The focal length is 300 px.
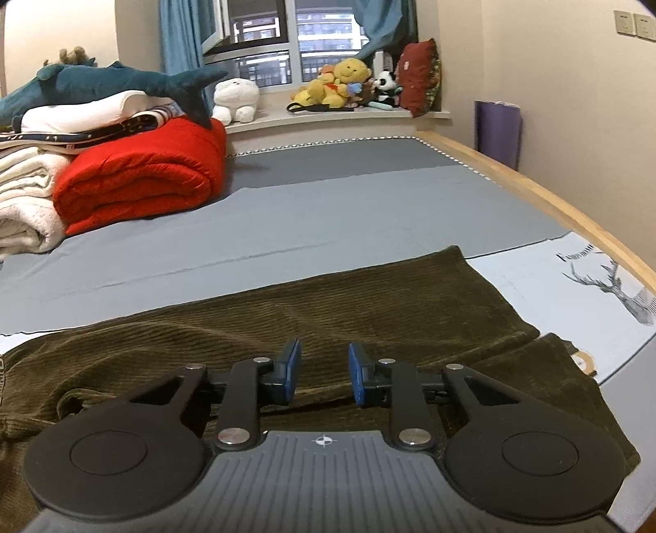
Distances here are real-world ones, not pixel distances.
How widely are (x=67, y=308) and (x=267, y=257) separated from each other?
476 millimetres

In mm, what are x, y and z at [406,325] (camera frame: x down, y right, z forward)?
(69, 114, 413)

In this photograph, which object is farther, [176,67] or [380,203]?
[176,67]

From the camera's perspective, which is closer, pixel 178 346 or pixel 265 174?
pixel 178 346

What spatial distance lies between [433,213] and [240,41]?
6.462 feet

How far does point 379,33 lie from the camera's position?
4.319 feet

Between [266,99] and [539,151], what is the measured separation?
4.871 ft

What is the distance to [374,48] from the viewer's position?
1.359 metres

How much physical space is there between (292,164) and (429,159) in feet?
1.653

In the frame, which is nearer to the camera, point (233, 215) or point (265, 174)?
point (233, 215)

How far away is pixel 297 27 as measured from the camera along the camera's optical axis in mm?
1594

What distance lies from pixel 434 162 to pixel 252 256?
76.8 centimetres

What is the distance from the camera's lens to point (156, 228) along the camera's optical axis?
0.759 m

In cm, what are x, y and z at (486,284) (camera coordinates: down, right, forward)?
(1.5, 26.5, 45.7)

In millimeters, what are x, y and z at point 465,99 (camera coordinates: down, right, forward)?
(-842, 672, 1182)

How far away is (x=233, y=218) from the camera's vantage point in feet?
2.446

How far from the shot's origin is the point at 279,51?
169.3 cm

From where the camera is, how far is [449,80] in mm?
1136

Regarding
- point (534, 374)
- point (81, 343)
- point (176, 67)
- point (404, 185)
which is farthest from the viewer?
point (176, 67)

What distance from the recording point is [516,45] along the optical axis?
32.77 inches

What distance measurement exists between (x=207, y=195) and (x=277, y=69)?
4.944 ft

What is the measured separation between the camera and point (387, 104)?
4.403 feet

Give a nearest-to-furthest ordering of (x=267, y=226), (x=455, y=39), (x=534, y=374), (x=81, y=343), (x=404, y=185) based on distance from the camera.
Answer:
(x=534, y=374) → (x=81, y=343) → (x=267, y=226) → (x=404, y=185) → (x=455, y=39)
